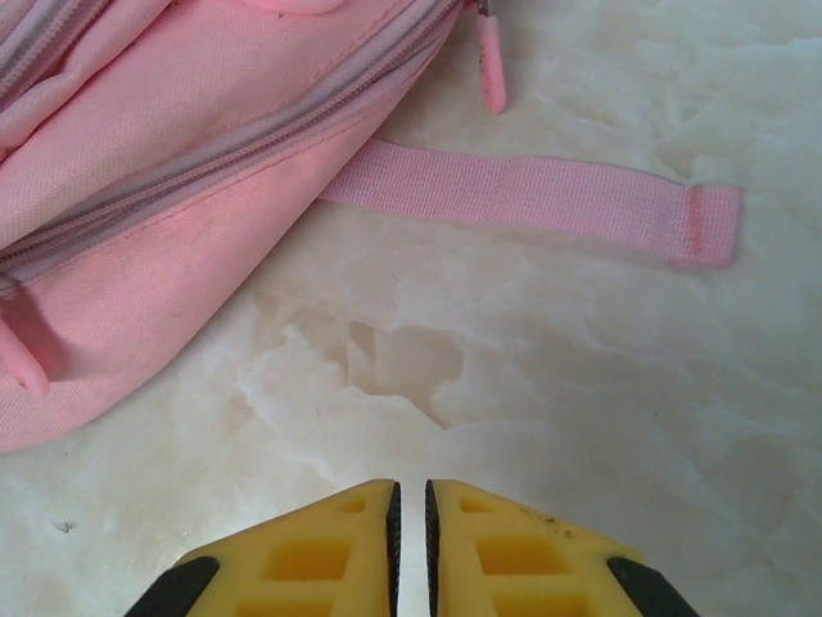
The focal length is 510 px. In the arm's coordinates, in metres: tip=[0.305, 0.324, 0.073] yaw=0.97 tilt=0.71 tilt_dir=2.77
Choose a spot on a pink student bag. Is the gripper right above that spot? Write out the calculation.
Pink student bag: at (172, 129)
Where the gripper would land: (451, 479)
Error right in the picture ≈ -0.062 m
Error up in the picture ≈ 0.087 m
Picture right, in the arm's axes = (cos(yaw), sin(yaw)) = (cos(0.97), sin(0.97)) = (0.565, 0.825)
Picture up, in the arm's axes = (-sin(yaw), cos(yaw)) = (-0.825, 0.565)
Move = error right × picture right + error up × picture up = -0.062 × (0.565, 0.825) + 0.087 × (-0.825, 0.565) = (-0.107, -0.002) m
Target = tip + move = (0.305, 0.324) + (-0.107, -0.002) = (0.198, 0.322) m
Distance to move = √((-0.107)² + (-0.002)²) = 0.107 m
Lined up (within 0.02 m)? 0.107 ≥ 0.02, so no
